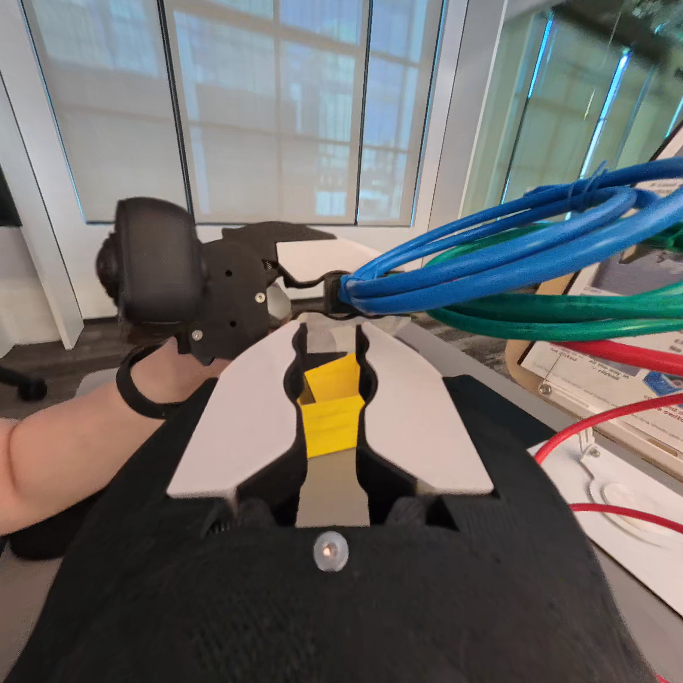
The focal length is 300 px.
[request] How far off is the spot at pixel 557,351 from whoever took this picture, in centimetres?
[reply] 35.0 centimetres
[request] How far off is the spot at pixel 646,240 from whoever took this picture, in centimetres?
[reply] 12.6 centimetres
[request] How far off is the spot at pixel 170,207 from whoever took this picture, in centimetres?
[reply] 10.0 centimetres
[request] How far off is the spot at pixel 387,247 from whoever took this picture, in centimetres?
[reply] 333.9 centimetres
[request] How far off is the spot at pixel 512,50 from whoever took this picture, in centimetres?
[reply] 271.6 centimetres
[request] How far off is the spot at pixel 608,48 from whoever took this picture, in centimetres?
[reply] 367.3 centimetres
